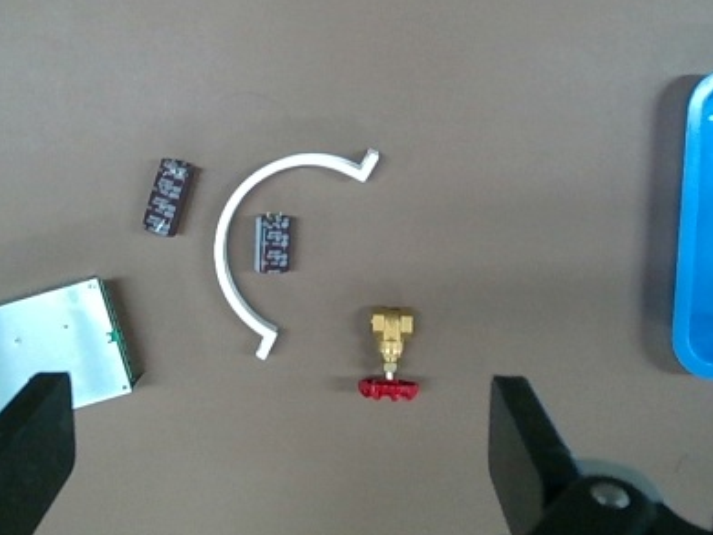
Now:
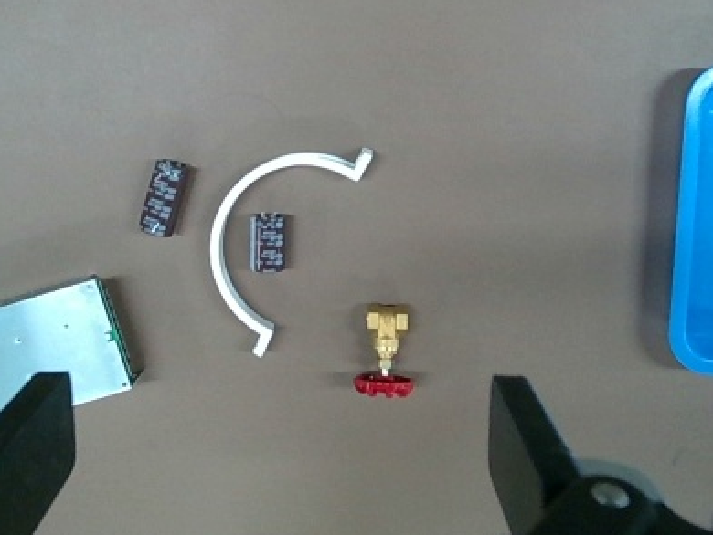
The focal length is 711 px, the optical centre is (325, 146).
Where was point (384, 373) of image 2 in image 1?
[389, 376]
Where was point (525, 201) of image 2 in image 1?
[529, 205]
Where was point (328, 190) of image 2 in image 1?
[333, 191]
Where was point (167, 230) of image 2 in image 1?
[171, 230]
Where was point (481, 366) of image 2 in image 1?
[485, 370]
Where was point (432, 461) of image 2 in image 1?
[435, 467]
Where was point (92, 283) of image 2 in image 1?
[93, 283]
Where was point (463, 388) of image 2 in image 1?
[467, 392]
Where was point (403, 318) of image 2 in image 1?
[408, 321]
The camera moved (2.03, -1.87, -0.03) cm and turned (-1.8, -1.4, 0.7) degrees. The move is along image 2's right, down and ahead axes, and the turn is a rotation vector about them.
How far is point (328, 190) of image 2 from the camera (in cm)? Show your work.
In image 1: (333, 191)
Lens distortion: small
Without the rotation = (333, 191) rotated by (1.8, 1.4, -0.7) degrees = (351, 168)
Parallax in x = 351 - 328 = 23 px
Pixels from centre = 351 - 325 = 26 px
Depth = (focal length * move right - pixels from centre * move ahead) / parallax = (711 * 2.03 - 26 * (-0.03)) / 23 = (1443.33 - (-0.78)) / 23 = 1444.11 / 23 = 62.8 cm
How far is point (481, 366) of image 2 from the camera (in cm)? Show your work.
In image 1: (485, 370)
Lens distortion: small
Without the rotation = (485, 370) rotated by (1.8, 1.4, -0.7) degrees = (504, 345)
Parallax in x = 504 - 481 = 23 px
Pixels from centre = 504 - 325 = 179 px
Depth = (focal length * move right - pixels from centre * move ahead) / parallax = (711 * 2.03 - 179 * (-0.03)) / 23 = (1443.33 - (-5.37)) / 23 = 1448.7 / 23 = 63.0 cm
